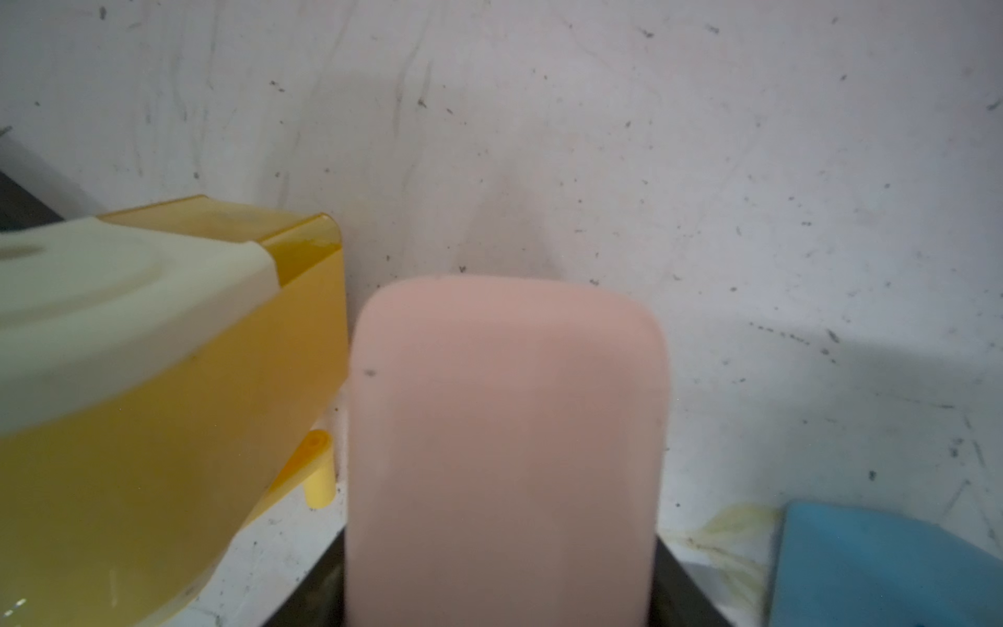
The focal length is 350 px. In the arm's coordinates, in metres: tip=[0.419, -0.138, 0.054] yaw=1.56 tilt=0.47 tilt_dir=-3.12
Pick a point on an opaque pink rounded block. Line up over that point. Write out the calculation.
Opaque pink rounded block: at (505, 433)
Going straight down, the gripper lands at: (496, 447)
Error right in the image ≈ 0.003 m
Error up in the image ≈ 0.033 m
Image right, in the arm's axes = (cos(yaw), sin(yaw)) = (cos(1.56), sin(1.56)) = (0.011, 1.000)
Image up, in the arm's axes = (-sin(yaw), cos(yaw)) = (-1.000, 0.011)
Move = error right * image right + error up * image up = 0.003 * (0.011, 1.000) + 0.033 * (-1.000, 0.011) = (-0.033, 0.003) m
New position = tip + move = (0.419, -0.138) + (-0.033, 0.003) = (0.386, -0.135) m
Length of the move = sqrt((-0.033)^2 + 0.003^2) = 0.033 m
Lined up before moving (within 0.02 m)? 0.033 >= 0.02, so no
